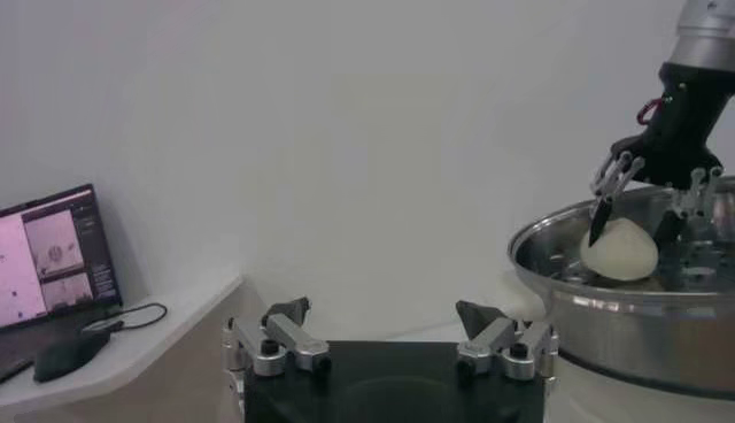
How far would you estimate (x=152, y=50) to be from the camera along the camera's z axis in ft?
2.359

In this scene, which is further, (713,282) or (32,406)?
(32,406)

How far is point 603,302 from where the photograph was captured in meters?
0.267

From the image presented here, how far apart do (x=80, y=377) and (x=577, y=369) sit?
549 mm

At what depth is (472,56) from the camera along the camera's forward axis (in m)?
0.648

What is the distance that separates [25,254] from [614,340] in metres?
1.027

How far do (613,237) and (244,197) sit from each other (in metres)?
0.617

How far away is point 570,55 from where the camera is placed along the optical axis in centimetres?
62.6

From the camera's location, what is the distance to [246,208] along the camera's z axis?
0.747 meters

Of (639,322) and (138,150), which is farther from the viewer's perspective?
(138,150)

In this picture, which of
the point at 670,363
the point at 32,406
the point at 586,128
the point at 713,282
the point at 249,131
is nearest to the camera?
the point at 670,363

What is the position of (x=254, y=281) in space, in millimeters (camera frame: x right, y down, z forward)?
(-234, 138, 769)

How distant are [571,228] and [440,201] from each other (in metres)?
0.265

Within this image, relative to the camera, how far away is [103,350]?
0.532 m

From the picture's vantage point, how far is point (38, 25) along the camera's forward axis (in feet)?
2.421

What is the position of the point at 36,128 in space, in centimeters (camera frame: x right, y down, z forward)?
(-68.7, -17.4, 77.1)

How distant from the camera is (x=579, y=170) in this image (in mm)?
659

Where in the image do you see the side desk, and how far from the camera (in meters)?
[138,344], 0.513 meters

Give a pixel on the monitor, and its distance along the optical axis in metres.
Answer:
(46,259), 0.772 metres
